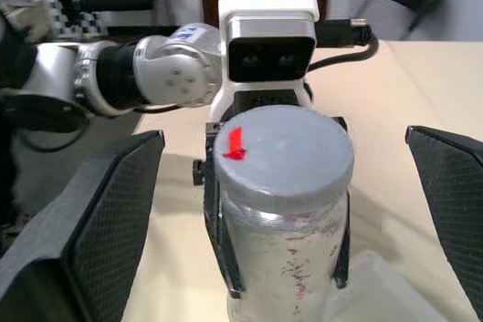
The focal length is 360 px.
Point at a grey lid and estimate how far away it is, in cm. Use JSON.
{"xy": [296, 167], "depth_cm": 9.9}
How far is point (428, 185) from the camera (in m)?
0.093
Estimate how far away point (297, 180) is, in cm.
9.6
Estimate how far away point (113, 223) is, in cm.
6.9
